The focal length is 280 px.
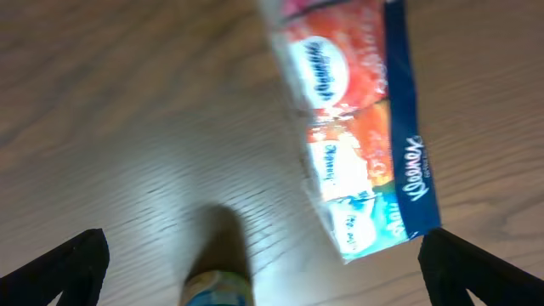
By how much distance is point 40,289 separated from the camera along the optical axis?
63 mm

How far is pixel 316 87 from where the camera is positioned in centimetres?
14.3

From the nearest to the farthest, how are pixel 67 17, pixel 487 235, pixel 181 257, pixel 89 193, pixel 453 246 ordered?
pixel 453 246
pixel 67 17
pixel 89 193
pixel 181 257
pixel 487 235

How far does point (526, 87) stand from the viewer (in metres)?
0.22

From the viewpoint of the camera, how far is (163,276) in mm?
244

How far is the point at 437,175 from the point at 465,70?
8.9 cm

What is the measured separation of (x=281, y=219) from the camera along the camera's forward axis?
238 millimetres

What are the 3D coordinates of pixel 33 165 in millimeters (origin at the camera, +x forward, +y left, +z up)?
(197, 170, -10)

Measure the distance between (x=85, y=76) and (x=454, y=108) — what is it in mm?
275

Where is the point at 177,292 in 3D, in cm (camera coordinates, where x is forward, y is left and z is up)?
(25.2, 8.5, -13.0)

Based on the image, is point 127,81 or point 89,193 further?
point 89,193

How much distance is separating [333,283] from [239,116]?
0.19 metres

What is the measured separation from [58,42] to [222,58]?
0.10 meters

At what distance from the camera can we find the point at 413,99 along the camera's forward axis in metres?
0.15

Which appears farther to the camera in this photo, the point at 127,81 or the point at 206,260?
the point at 206,260

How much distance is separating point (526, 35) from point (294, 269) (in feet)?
0.88

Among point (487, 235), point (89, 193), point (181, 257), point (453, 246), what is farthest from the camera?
point (487, 235)

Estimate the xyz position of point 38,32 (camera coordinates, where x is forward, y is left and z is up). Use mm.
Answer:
(169, 143, 74)

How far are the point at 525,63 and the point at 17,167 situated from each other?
391 millimetres

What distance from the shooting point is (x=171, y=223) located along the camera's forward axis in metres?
0.23

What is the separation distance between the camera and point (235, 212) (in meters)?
0.23

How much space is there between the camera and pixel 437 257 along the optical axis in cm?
8.6

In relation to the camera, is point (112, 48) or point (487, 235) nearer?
point (112, 48)
